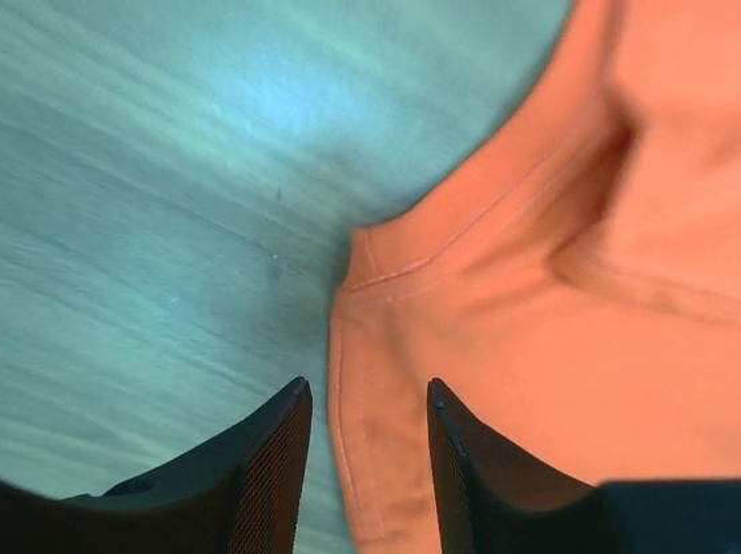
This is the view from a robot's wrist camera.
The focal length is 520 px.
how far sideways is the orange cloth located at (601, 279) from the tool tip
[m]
From here, 0.083 metres right.

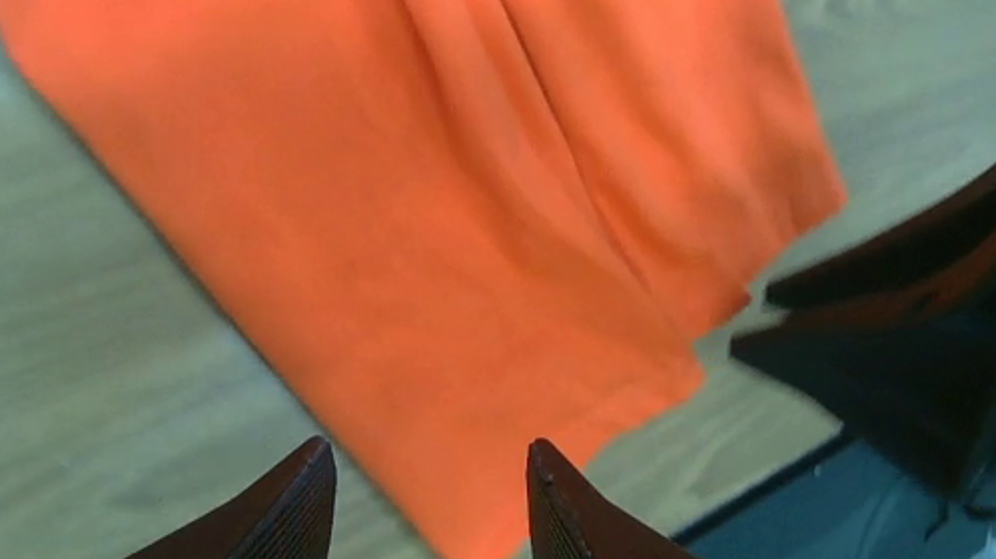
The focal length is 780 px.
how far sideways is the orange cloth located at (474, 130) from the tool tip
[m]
From here, 0.011 metres right.

